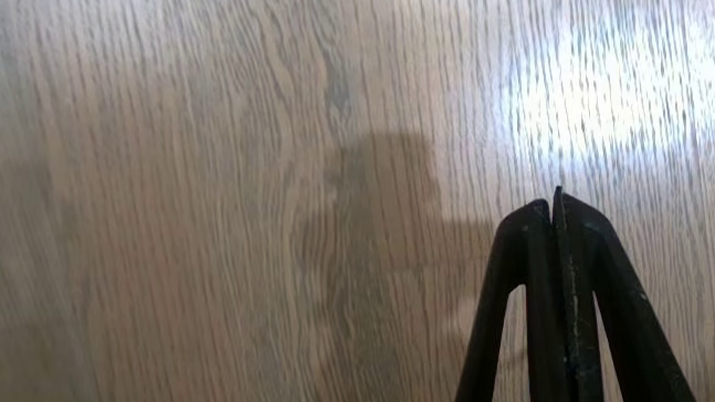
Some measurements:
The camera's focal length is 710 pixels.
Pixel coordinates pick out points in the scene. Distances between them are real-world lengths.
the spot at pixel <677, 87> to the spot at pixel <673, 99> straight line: 0.009 m.
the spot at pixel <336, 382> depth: 0.569 m.
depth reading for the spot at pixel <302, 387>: 0.575 m.
